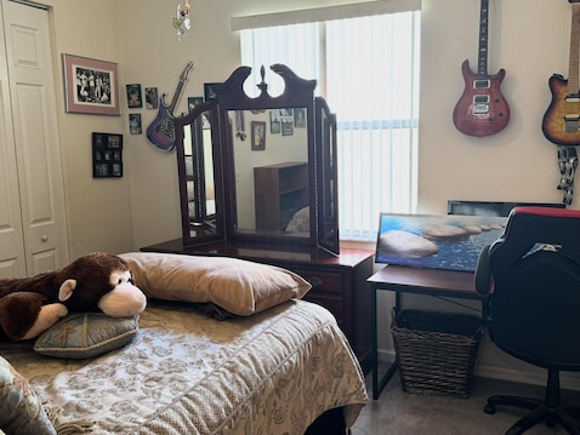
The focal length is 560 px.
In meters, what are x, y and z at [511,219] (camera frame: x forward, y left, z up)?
(2.26, -0.92, -0.01)

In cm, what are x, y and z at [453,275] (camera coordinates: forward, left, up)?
(290, -86, -31)

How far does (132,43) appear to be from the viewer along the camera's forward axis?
398 centimetres

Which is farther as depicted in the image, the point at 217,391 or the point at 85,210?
the point at 85,210

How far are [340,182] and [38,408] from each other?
2.44 m

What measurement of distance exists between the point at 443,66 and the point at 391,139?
51cm

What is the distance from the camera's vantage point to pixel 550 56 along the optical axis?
282 centimetres

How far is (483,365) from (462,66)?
171 centimetres

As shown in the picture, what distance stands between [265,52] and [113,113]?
3.94 ft

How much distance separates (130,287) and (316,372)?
0.73m

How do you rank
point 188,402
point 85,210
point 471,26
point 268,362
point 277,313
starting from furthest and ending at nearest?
point 85,210
point 471,26
point 277,313
point 268,362
point 188,402

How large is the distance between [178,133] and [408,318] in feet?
5.77

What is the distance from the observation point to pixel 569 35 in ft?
9.05

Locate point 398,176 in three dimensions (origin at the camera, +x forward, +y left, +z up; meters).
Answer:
(3.30, -0.65, 0.25)

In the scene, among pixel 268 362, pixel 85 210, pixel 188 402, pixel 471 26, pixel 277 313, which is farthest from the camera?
pixel 85 210

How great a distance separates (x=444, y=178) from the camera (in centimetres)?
315

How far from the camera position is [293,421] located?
185cm

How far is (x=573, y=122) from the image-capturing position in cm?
275

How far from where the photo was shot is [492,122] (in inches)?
116

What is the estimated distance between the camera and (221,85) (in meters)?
3.36

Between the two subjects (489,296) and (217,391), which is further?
(489,296)

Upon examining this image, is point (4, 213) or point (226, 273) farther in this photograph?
point (4, 213)

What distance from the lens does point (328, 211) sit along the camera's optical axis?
3223mm
